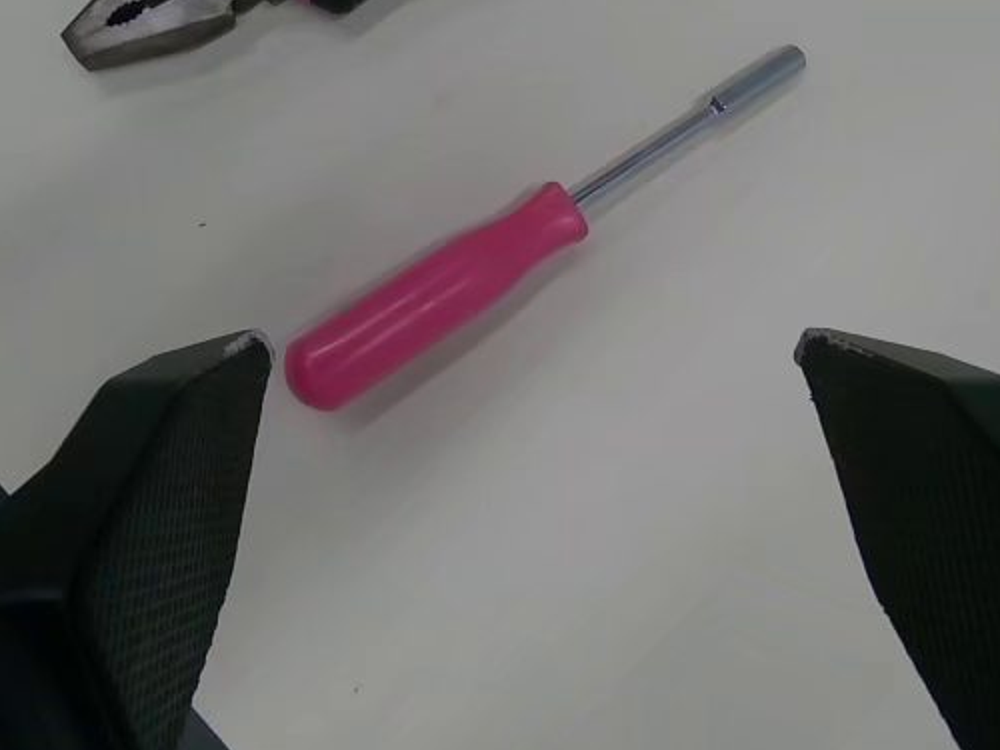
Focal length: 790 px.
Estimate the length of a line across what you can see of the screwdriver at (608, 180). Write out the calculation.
Real size ≈ 17.1 cm
Edges: (292, 390), (803, 52)
Size in the image = √((803 − 292)² + (390 − 52)²) = 613 px
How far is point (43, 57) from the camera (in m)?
0.20
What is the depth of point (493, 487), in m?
0.21
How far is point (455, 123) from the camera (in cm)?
21.5
